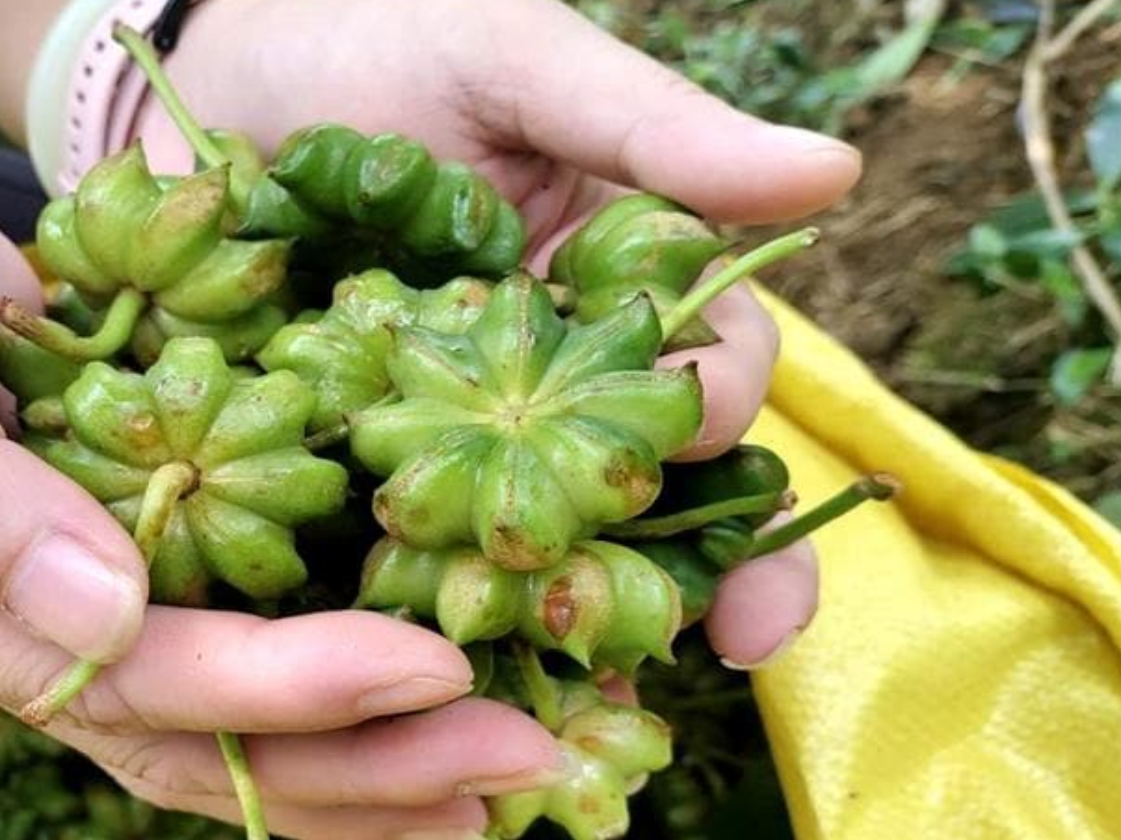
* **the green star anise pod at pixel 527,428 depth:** 27.7 cm
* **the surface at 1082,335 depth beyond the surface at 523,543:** 18.7 cm
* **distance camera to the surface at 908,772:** 34.3 cm
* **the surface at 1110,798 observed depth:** 33.6 cm
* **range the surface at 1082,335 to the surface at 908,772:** 14.4 cm
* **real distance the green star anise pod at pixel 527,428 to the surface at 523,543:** 1.4 cm
